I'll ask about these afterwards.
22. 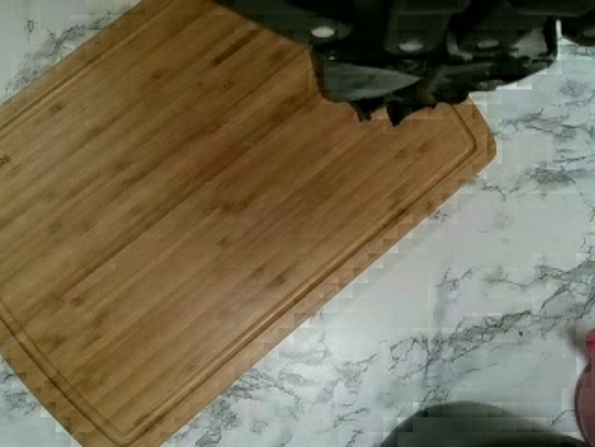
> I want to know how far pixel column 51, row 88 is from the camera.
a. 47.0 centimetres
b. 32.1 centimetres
a
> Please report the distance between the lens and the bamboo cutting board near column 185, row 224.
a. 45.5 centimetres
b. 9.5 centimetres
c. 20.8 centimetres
a
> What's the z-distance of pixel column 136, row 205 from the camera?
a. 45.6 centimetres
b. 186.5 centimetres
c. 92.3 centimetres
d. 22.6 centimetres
a
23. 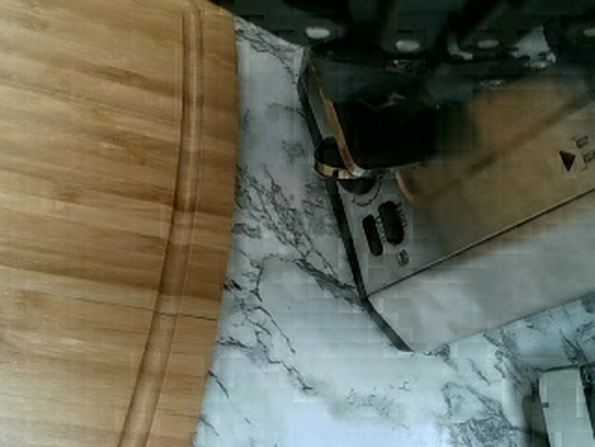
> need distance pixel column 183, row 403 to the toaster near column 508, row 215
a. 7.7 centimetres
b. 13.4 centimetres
b
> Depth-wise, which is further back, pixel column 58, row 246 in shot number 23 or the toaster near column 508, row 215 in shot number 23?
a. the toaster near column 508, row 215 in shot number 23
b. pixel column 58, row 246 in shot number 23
b
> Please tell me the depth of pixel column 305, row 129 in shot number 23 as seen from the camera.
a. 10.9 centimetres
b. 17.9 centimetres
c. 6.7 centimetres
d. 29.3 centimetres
d
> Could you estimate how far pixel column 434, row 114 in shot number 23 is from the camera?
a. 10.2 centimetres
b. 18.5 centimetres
b
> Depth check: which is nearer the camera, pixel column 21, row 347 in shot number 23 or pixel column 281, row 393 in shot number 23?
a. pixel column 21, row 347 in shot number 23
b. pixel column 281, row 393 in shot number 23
a
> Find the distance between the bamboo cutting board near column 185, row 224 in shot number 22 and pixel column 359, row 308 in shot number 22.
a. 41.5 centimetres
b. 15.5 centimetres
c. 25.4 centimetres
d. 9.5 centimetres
b
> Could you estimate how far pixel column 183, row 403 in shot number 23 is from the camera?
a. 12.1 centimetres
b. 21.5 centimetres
b
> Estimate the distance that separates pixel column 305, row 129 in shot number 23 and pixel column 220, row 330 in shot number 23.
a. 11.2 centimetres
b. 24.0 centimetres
a
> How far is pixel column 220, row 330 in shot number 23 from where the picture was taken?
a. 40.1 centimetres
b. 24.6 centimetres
b
